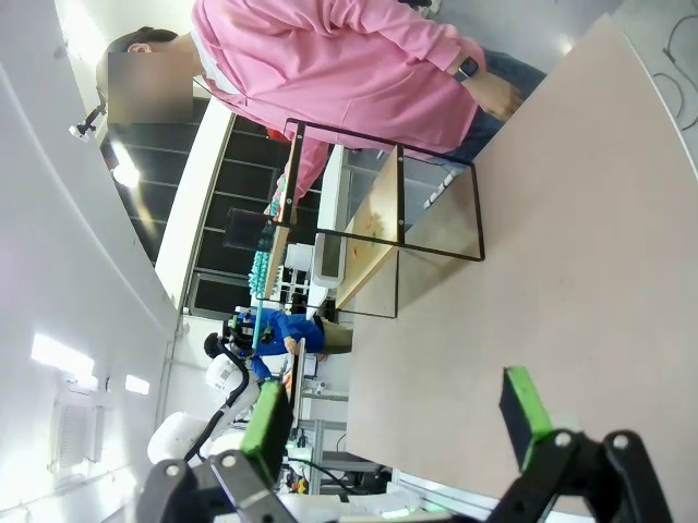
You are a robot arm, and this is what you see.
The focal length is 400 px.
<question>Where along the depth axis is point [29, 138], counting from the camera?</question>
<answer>1.51 metres</answer>
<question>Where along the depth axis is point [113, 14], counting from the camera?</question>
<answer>2.68 metres</answer>
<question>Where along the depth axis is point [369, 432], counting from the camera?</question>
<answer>1.06 metres</answer>
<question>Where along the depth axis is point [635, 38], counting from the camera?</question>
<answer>0.94 metres</answer>
